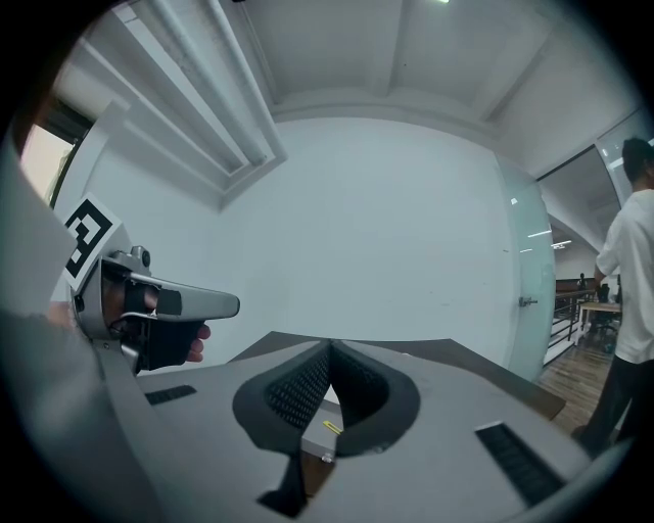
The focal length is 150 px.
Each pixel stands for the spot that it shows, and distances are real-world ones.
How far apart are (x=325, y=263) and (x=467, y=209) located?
1.36m

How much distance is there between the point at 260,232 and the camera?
113.7 centimetres

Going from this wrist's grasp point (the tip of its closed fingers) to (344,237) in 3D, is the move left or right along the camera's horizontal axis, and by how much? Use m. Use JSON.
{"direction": "right", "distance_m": 0.122}

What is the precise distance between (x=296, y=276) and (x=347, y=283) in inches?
14.22

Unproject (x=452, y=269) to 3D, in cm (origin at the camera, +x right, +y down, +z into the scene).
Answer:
(96.6, 5.0, 102.5)

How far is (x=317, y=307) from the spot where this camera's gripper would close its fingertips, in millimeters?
971

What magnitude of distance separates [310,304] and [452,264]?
3.723 ft

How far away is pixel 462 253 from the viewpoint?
40.75 inches

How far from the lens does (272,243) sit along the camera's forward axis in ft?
3.67

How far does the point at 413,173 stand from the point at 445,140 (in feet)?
2.57

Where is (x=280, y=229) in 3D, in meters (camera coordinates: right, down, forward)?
(-0.366, -0.254, 1.128)

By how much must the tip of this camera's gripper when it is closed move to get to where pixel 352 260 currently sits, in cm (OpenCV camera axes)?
(16.9, -6.5, 96.1)

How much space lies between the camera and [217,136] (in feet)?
2.92

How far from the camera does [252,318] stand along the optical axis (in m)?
1.05

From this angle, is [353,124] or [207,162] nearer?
[207,162]

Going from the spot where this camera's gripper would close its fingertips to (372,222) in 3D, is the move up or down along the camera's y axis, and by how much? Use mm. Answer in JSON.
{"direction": "up", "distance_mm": 353}

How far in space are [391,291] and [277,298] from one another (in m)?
0.81

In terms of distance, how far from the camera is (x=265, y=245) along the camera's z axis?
1120 millimetres

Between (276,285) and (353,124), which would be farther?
(353,124)

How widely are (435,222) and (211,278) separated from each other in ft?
6.24

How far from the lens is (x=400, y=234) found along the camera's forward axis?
3.526 feet

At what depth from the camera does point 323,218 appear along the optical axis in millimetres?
1118

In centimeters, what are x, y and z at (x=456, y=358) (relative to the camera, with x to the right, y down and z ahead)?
(72.6, 54.3, 64.9)

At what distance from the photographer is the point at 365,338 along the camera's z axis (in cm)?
99.3
